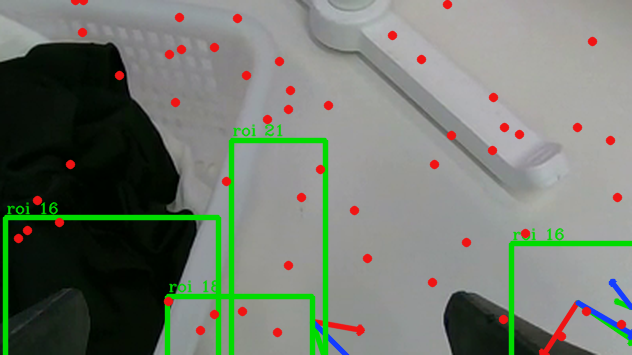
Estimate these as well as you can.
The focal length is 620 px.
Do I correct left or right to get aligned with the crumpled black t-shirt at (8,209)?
left
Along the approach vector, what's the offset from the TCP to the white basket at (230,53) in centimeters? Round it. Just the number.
22
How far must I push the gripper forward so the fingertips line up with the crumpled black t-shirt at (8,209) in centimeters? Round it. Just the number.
11
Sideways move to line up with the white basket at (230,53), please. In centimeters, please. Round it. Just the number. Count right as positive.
-3
